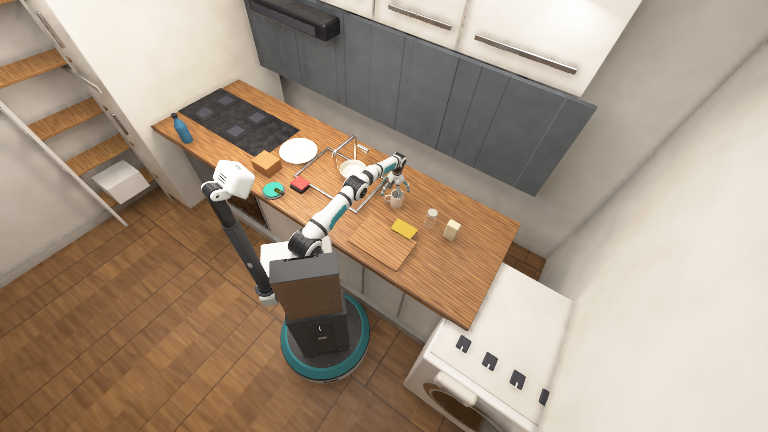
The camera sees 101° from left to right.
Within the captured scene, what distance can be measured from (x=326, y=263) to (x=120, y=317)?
212.4cm

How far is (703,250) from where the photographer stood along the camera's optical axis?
100.1 cm

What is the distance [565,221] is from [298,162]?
2.079 metres

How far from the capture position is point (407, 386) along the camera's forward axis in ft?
7.014

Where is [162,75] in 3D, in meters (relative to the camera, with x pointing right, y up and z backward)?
(-1.529, 0.970, -2.189)

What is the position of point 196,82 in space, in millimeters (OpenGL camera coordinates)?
(-1426, 1015, -2413)

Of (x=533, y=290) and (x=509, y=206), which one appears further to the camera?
(x=509, y=206)

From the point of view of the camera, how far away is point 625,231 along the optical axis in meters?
1.624

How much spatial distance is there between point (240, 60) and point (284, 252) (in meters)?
2.003

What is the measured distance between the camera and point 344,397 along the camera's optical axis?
2.138 meters

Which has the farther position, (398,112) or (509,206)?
(509,206)

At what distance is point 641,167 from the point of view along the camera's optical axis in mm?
1904

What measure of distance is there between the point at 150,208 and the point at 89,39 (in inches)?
61.10

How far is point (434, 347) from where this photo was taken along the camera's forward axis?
5.059 feet

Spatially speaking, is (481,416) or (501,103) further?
(501,103)

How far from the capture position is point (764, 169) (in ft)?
3.094

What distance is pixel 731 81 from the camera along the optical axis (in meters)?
1.431

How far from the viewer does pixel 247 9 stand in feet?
8.050

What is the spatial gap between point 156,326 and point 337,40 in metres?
2.425

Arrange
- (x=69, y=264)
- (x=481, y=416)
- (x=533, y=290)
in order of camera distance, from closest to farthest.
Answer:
(x=481, y=416), (x=533, y=290), (x=69, y=264)

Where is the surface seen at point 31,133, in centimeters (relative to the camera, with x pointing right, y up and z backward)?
(-219.3, 51.3, -197.4)

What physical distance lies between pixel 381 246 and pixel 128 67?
195.5 centimetres

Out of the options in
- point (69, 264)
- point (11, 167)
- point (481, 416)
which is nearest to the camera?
point (481, 416)
